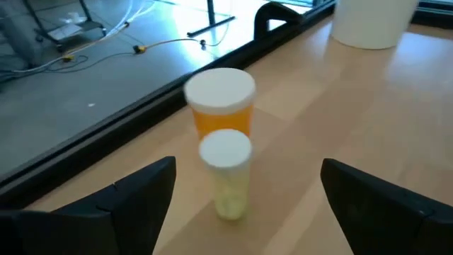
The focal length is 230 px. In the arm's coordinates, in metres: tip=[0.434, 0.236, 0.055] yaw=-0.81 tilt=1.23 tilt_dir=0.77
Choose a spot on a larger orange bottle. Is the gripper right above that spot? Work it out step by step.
Larger orange bottle: at (221, 103)
Spot straight below the gripper: (249, 173)
Gap right in the image ≈ -0.015 m
Gap up in the image ≈ 0.044 m
Image right, in the arm's axes = (cos(yaw), sin(yaw)) = (cos(-0.81), sin(-0.81)) = (0.689, -0.724)
Image up, in the arm's axes = (-sin(yaw), cos(yaw)) = (0.724, 0.689)
Move = gap right × image right + gap up × image up = -0.015 × (0.689, -0.724) + 0.044 × (0.724, 0.689) = (0.022, 0.041) m
New position = tip + move = (0.434, 0.236) + (0.022, 0.041) = (0.456, 0.277) m
Distance to move = √(0.022² + 0.041²) = 0.047 m
Lined up (within 0.02 m)? 0.047 ≥ 0.02, so no
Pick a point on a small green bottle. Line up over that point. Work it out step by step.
Small green bottle: at (226, 173)
Spot straight below the gripper: (249, 173)
Gap right in the image ≈ -0.011 m
Gap up in the image ≈ 0.000 m
Image right, in the arm's axes = (cos(yaw), sin(yaw)) = (cos(-0.81), sin(-0.81)) = (0.689, -0.724)
Image up, in the arm's axes = (-sin(yaw), cos(yaw)) = (0.724, 0.689)
Move = gap right × image right + gap up × image up = -0.011 × (0.689, -0.724) + 0.000 × (0.724, 0.689) = (-0.008, 0.008) m
New position = tip + move = (0.434, 0.236) + (-0.008, 0.008) = (0.426, 0.244) m
Distance to move = √((-0.008)² + 0.008²) = 0.011 m
Lined up to begin with (within 0.02 m)? 0.011 < 0.02, so yes
